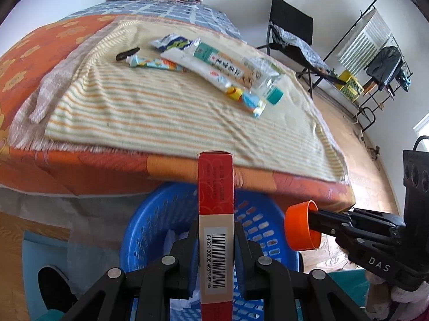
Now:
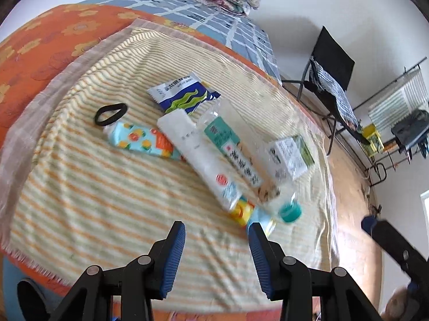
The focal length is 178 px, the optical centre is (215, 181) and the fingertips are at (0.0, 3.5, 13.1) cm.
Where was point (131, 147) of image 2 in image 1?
[147, 65]
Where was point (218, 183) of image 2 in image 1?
[212, 75]
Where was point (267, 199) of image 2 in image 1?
[252, 84]
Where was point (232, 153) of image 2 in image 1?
[216, 60]
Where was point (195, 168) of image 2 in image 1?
[194, 70]
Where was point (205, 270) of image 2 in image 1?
[220, 127]
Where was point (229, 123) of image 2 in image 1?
[209, 44]
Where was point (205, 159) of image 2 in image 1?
[200, 65]
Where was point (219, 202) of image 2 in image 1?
[216, 86]
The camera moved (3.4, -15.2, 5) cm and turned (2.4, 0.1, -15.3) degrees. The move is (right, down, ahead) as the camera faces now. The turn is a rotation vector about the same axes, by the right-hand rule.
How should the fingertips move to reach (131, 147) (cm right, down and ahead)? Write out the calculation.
In image 1: (147, 65)
Lens distortion: too large to triangulate
Depth by eye ≈ 16.8 cm
Right of the camera ≈ -8.8 cm
Down from the camera ≈ -3.5 cm
From the fingertips = (right, down, depth) - fingertips = (-8.8, -3.5, 16.8) - (0.0, 3.5, 13.1) = (-8.8, -7.0, 3.7) cm
If I closed now, would that point be between the fingertips? no
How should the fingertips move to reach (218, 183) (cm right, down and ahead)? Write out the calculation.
In image 1: (212, 75)
Lens distortion: too large to triangulate
Depth by eye ≈ 19.6 cm
Right of the camera = (x - centre x) · depth / focal length = (218 - 215) · 19.6 / 178 = 0.3 cm
Down from the camera = (y - centre y) · depth / focal length = (183 - 181) · 19.6 / 178 = 0.2 cm
From the fingertips = (right, down, depth) - fingertips = (0.3, 0.2, 19.6) - (0.0, 3.5, 13.1) = (0.3, -3.3, 6.5) cm
If I closed now, would that point be between the fingertips? no
